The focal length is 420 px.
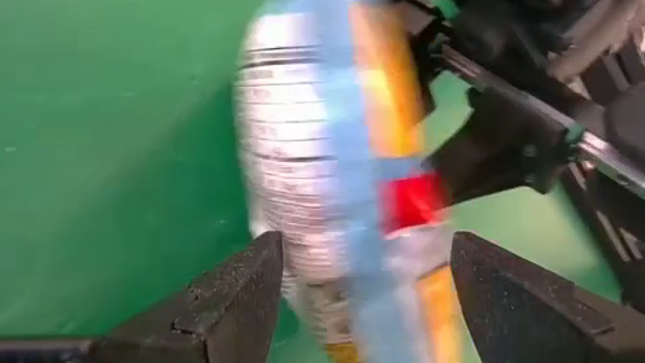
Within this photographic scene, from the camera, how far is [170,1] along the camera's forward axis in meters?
0.178

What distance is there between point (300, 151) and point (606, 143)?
118 millimetres

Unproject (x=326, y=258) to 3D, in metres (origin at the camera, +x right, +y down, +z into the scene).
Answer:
(0.001, 0.021, 0.117)

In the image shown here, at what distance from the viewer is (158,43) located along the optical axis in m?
0.167

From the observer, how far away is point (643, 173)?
147 mm

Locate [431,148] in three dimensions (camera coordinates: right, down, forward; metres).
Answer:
(0.073, -0.022, 0.281)

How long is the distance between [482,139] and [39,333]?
0.166m

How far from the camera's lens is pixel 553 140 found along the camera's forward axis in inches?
6.35

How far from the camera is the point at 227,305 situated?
6.7 centimetres

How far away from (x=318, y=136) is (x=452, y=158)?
0.305 ft

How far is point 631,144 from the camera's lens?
145 mm

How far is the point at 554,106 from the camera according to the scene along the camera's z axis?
16.2 centimetres

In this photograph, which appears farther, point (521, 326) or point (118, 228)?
point (118, 228)

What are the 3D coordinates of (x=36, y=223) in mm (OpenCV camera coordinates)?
(-80, 12, 119)

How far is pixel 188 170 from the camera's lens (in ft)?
0.512

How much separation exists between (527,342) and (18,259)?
124 mm

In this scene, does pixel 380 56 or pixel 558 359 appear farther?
pixel 380 56

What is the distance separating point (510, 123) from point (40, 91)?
0.169 meters

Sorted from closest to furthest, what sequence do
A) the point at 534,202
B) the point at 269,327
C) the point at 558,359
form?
the point at 558,359 < the point at 269,327 < the point at 534,202

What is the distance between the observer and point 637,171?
148 mm

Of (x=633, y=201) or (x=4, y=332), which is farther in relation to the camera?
(x=633, y=201)

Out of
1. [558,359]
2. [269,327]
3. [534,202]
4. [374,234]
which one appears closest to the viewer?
[558,359]

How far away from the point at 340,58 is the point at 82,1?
103 millimetres
